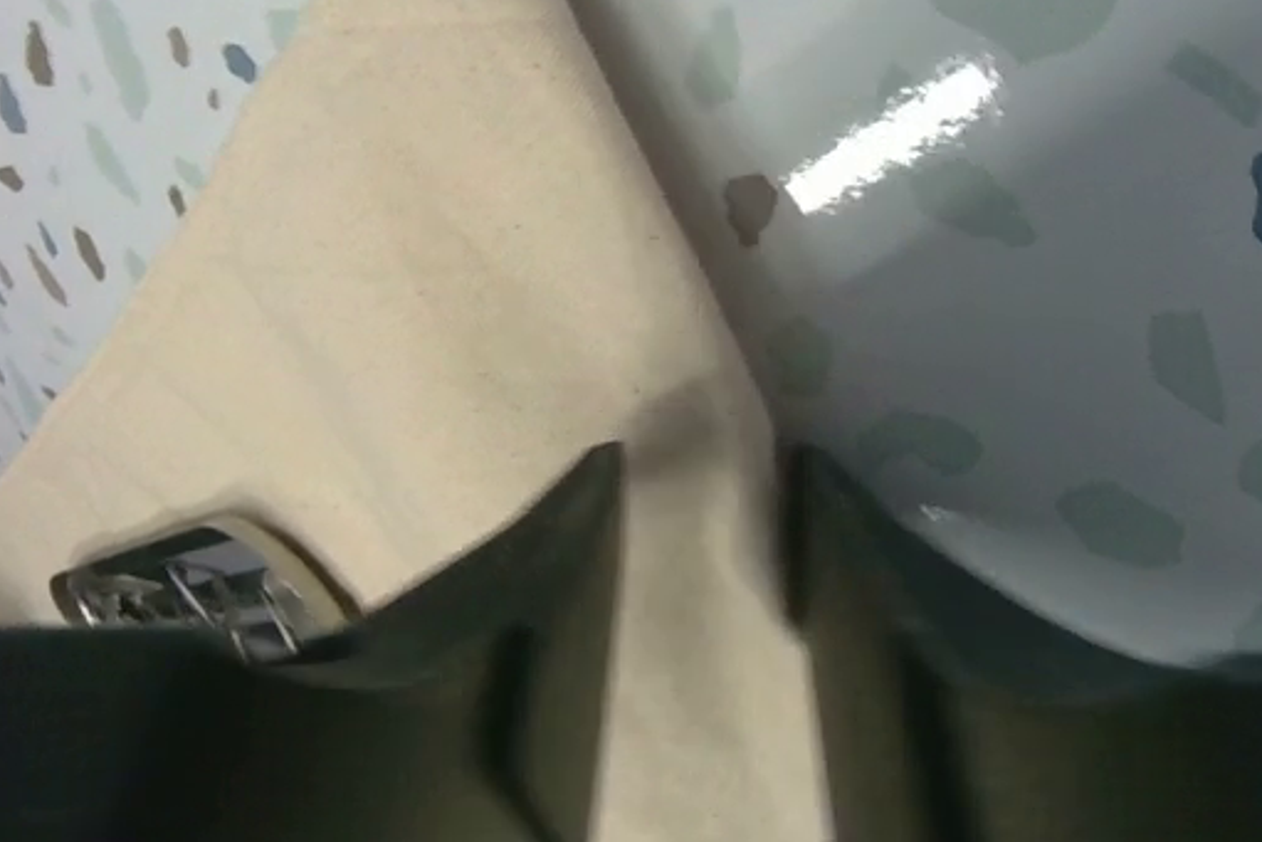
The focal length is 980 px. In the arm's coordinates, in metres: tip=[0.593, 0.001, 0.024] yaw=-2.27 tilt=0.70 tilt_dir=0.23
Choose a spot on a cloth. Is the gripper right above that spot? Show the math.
Cloth: pixel (428, 285)
Spot straight below the gripper: (709, 465)
Offset right in the image ≈ -0.058 m
Offset up in the image ≈ 0.016 m
Image right, in the arm's axes = (cos(yaw), sin(yaw)) = (cos(-2.27), sin(-2.27)) = (-0.644, -0.765)
Image up, in the arm's axes = (-sin(yaw), cos(yaw)) = (0.765, -0.644)
Move = offset right * image right + offset up * image up = -0.058 * (-0.644, -0.765) + 0.016 * (0.765, -0.644) = (0.050, 0.034) m
Target = tip + move = (0.593, 0.001) + (0.050, 0.034) = (0.643, 0.035) m
Distance to move = sqrt(0.050^2 + 0.034^2) = 0.060 m
Lined up (within 0.02 m)? 0.060 >= 0.02, so no
